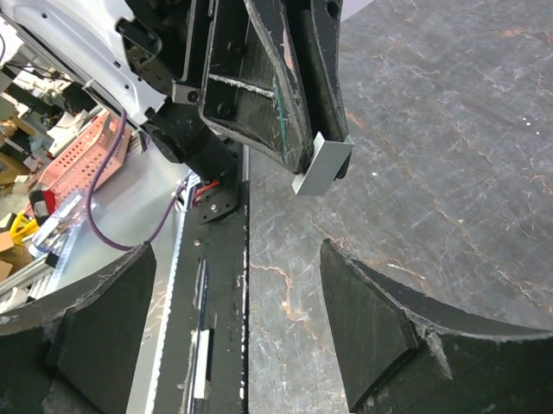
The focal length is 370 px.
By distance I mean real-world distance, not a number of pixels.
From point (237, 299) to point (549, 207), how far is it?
281 millimetres

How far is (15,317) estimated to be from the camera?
71mm

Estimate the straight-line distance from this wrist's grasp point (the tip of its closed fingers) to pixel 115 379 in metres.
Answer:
0.065

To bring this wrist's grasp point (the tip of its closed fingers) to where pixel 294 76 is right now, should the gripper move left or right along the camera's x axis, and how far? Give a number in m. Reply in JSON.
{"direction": "right", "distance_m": 0.023}

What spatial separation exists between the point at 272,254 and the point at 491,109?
0.252m

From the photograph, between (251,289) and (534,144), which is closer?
(534,144)

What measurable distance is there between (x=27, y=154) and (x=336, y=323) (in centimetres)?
572.7

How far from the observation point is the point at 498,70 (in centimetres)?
38.5

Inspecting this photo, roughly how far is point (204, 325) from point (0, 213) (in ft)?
17.285

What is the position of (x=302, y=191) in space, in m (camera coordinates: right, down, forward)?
(0.010, -0.006, 0.143)

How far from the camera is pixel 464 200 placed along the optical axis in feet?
1.060

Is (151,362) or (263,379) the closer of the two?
(263,379)

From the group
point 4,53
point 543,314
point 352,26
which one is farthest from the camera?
point 4,53

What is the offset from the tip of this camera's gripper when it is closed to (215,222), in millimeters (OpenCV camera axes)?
(-67, 3, 356)

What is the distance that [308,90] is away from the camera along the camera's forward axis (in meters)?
0.158

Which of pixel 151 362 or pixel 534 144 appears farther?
pixel 151 362

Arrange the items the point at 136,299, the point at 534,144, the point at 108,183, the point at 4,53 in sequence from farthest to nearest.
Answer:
1. the point at 108,183
2. the point at 4,53
3. the point at 534,144
4. the point at 136,299

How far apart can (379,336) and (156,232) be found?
1.691ft

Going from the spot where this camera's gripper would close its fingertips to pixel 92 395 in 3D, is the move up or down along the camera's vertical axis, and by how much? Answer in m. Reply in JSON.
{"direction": "down", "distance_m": 0.027}

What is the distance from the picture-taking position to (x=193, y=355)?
15.08 inches

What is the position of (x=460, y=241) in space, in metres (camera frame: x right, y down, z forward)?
(0.142, 0.027, 0.304)

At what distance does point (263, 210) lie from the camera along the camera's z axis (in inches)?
18.34

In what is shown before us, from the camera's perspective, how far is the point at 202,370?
1.205ft

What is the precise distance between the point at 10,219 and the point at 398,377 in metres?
3.987

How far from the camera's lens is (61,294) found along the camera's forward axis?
0.088m

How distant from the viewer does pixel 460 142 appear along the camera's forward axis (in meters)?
0.359

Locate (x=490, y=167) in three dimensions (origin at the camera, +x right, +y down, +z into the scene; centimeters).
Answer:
(17.7, -3.3, 32.8)
